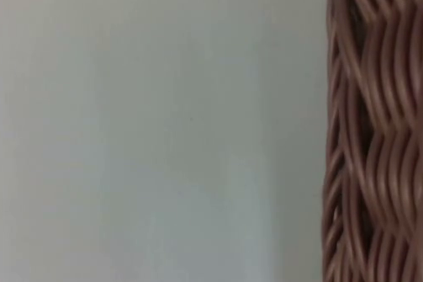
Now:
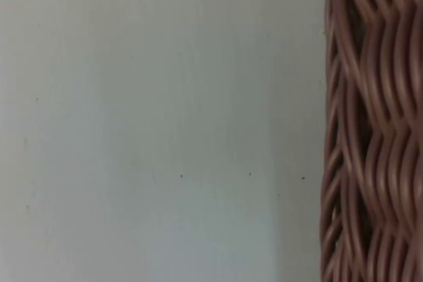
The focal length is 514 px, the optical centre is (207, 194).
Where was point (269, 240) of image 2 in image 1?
out of view
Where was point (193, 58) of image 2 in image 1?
[216, 276]
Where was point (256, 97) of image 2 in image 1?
out of view
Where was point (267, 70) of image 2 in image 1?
[284, 275]
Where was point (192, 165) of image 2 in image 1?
out of view
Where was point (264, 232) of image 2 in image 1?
out of view
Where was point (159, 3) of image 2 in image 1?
[183, 234]
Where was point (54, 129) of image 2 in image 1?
out of view
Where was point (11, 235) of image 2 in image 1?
out of view
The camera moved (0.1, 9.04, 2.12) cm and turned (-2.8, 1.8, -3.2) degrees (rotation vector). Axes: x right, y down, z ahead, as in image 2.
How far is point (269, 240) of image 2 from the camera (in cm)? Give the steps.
In image 1: out of view, so can't triangulate
Depth ≈ 25.7 cm
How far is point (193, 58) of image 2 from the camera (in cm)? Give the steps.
In image 1: (216, 276)
Lens distortion: small
Without the rotation = (216, 276) rotated by (2.8, -1.8, 3.2) degrees = (196, 250)
Shift in y = 250 - 58 = 192 px
Pixels from centre = 250 - 194 = 56 px
Depth = (focal length * move down - pixels from centre * move ahead) / shift = (514 * 9.04 - 56 * 2.12) / 192 = (4646.56 - 118.72) / 192 = 4527.84 / 192 = 23.6 cm
